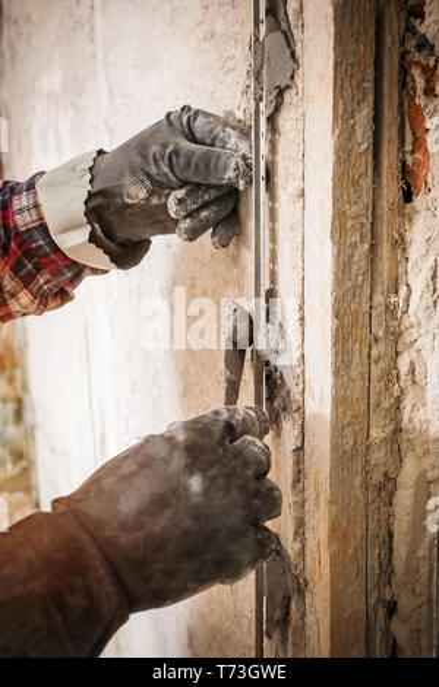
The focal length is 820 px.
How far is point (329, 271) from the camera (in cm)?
59.4
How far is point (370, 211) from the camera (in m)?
0.60
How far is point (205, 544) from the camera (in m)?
0.58
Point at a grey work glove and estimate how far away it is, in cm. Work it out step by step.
Position in the image: (182, 506)
Edges: (106, 559), (267, 448)
Apparent size = sqrt((267 - 106)^2 + (559 - 448)^2) = 196 px
Real size ≈ 14.0 cm
Distance = focal length * real size / apparent size = 820 * 14.0 / 196 = 58.6 cm
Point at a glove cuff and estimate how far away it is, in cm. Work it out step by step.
Position in the image: (72, 209)
Edges: (62, 165), (82, 263)
Apparent size = sqrt((82 - 62)^2 + (263 - 165)^2) = 100 px
Real size ≈ 8.8 cm
Distance = focal length * real size / apparent size = 820 * 8.8 / 100 = 72.2 cm
